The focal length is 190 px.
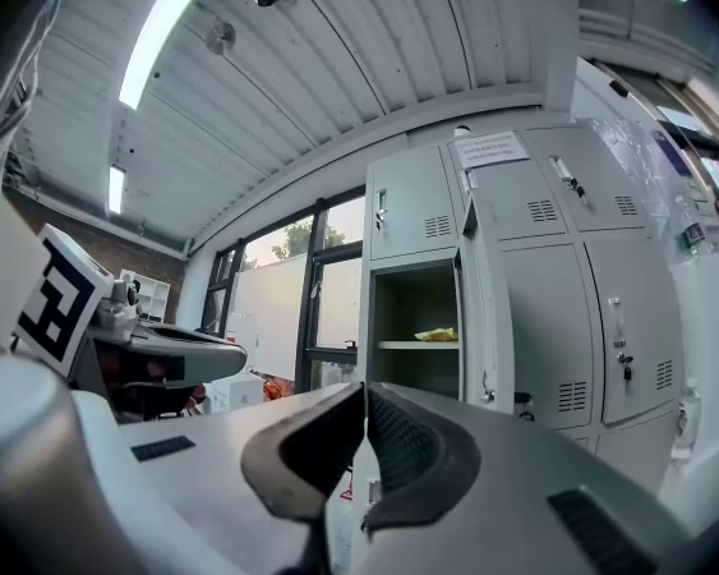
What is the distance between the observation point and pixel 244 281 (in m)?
2.46

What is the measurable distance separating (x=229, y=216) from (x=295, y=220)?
117.3 centimetres

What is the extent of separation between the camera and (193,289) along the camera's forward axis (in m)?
2.97

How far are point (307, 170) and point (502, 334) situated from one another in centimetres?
205.1

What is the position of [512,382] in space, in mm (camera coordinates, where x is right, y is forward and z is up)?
(157, 154, -100)

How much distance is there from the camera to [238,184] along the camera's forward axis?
2.07 meters

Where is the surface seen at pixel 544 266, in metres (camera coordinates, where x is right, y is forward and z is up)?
(0.425, 0.334, 0.047)

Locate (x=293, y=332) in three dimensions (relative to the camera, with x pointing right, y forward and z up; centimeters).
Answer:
(-61.6, 172.6, -42.0)

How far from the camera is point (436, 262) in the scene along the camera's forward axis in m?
0.48

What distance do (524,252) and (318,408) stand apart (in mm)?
518

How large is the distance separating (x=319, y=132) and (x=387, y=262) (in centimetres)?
170.6

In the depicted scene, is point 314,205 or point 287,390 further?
point 314,205

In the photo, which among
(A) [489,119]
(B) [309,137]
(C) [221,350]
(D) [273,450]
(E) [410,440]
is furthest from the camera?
(B) [309,137]

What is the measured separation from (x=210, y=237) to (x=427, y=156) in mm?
3731

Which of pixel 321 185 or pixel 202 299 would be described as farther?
pixel 202 299

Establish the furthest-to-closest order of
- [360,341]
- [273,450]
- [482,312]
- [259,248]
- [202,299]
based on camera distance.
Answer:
[202,299] > [259,248] > [360,341] > [482,312] > [273,450]

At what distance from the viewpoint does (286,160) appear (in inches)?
69.95

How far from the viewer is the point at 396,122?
1.20 meters

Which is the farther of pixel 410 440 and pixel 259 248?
pixel 259 248

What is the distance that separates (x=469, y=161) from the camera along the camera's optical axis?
1.602ft

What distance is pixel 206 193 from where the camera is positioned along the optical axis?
2.14 meters

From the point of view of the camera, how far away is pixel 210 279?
3.11m

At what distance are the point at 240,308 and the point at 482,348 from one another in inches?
108.01
